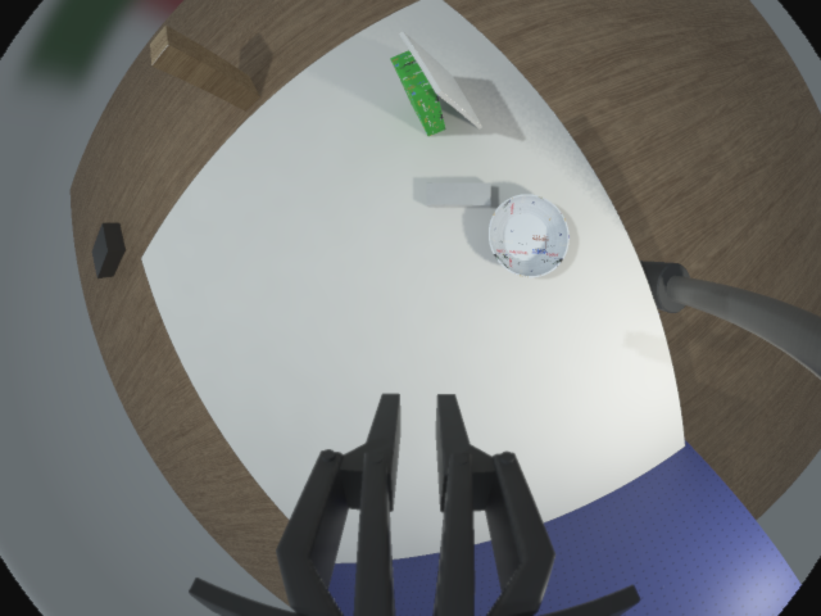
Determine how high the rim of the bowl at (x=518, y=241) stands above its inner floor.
About 0.033 metres.

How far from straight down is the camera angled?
About 15 deg.

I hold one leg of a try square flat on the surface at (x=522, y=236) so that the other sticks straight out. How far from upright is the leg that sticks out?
About 0 deg.

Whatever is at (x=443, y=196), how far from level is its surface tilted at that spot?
About 0 deg.

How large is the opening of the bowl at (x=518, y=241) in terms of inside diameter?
About 0.121 metres.

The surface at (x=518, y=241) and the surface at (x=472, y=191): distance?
About 0.107 metres.

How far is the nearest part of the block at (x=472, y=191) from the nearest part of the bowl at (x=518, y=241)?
About 0.017 metres.

